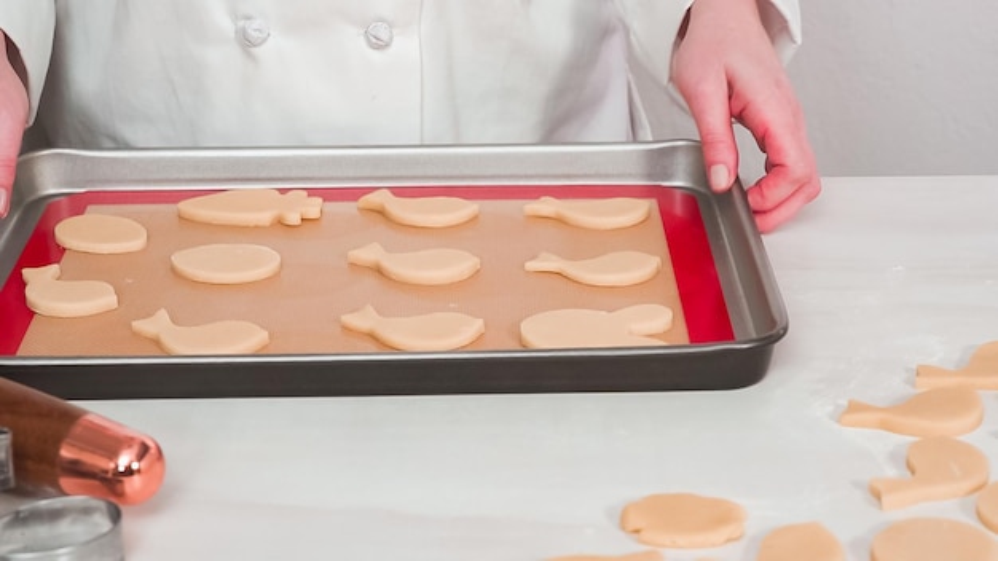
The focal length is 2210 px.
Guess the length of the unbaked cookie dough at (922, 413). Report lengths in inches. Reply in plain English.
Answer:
The true length of the unbaked cookie dough at (922, 413), not its pixel size, is 3 inches.
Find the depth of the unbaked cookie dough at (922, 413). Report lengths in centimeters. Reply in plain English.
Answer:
The unbaked cookie dough at (922, 413) appears at a camera distance of 119 centimeters.
